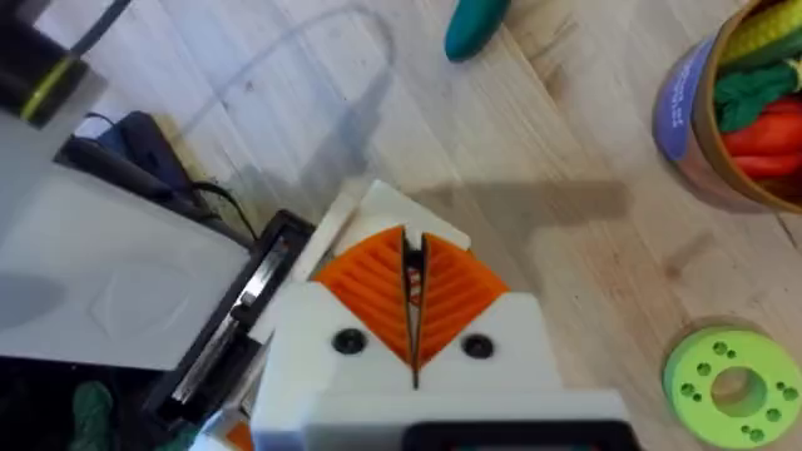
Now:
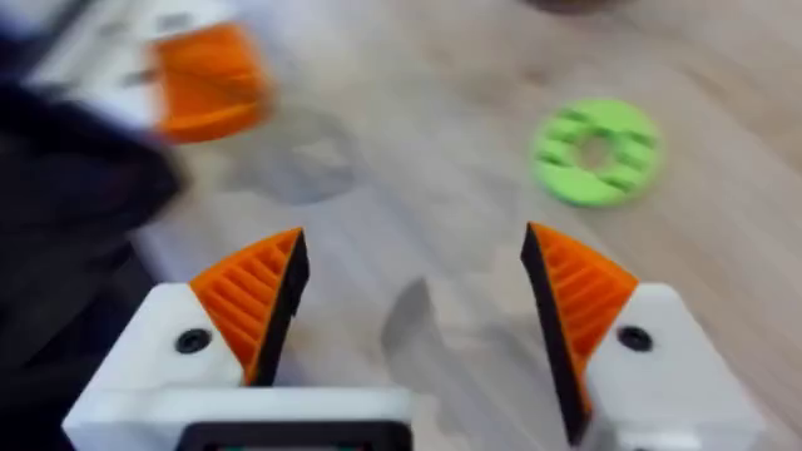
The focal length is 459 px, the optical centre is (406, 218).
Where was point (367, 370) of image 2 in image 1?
out of view
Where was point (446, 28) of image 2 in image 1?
[589, 178]
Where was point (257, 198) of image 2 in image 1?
hidden
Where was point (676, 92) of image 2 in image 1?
out of view
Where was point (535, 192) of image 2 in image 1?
[652, 404]
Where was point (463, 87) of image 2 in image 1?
[595, 260]
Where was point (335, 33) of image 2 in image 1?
[446, 144]
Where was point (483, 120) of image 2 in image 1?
[610, 308]
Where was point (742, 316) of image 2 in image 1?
out of view
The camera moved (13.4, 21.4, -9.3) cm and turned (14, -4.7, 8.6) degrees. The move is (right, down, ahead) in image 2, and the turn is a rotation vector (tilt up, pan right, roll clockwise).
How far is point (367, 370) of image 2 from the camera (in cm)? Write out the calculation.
In image 1: out of view, so can't triangulate
Depth: about 39.0 cm
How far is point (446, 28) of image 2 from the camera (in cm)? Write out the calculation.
In image 1: (589, 178)
Lens distortion: small
With the camera's turn undone = (589, 178) rotated by (-14, 4.7, -8.6) degrees = (635, 260)
Disparity in y = 260 - 28 = 232 px
Pixels from centre = 260 - 218 = 42 px
Depth = (focal length * move down - pixels from centre * move ahead) / disparity = (459 * 21.4 - 42 * (-9.3)) / 232 = (9822.6 - (-390.6)) / 232 = 10213.2 / 232 = 44.0 cm
